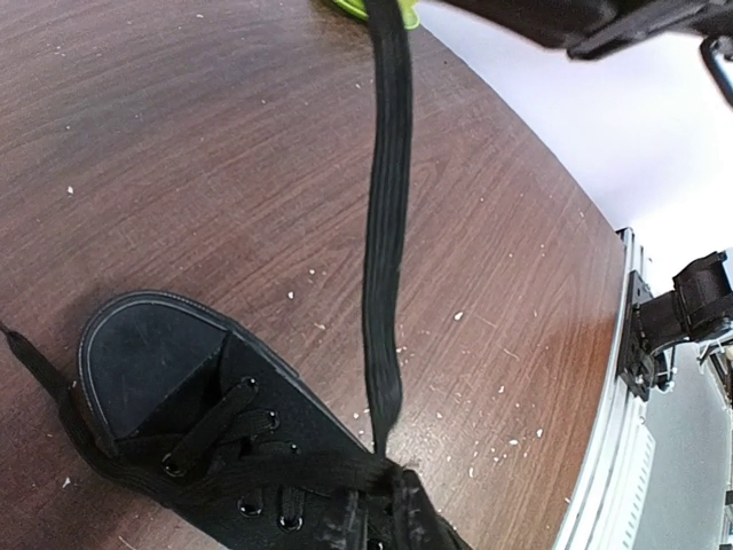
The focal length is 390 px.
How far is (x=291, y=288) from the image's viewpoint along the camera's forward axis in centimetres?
22.3

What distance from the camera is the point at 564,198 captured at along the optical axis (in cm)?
45.4

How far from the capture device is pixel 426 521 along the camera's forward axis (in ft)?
0.220

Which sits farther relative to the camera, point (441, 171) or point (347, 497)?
point (441, 171)

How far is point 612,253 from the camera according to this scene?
0.472 m

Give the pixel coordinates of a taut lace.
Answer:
(387, 229)

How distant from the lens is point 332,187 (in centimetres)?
26.9

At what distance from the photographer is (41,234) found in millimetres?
156

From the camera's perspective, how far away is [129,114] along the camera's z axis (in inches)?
8.24

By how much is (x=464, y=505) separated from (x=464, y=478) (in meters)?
0.019

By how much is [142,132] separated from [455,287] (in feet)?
0.822

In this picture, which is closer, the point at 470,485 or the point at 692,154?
the point at 470,485

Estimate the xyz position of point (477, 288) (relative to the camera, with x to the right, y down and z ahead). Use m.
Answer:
(0.080, 0.001, 0.300)

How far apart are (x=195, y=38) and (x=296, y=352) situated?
0.284 meters

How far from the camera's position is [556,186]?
457 mm

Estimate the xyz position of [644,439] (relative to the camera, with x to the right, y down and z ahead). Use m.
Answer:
(0.307, 0.175, 0.346)

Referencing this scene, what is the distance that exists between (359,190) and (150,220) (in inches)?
5.87

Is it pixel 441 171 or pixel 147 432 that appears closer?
pixel 147 432
